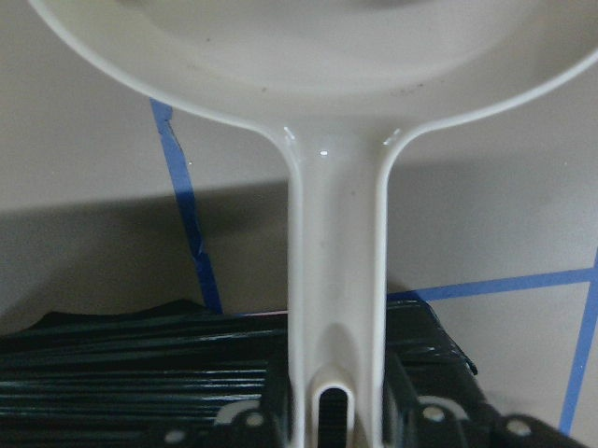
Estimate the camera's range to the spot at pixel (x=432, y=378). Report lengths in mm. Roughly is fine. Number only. 200
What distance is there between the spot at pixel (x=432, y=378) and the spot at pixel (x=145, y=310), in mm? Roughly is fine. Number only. 171
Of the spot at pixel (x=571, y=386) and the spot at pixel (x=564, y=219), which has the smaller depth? spot at pixel (x=564, y=219)
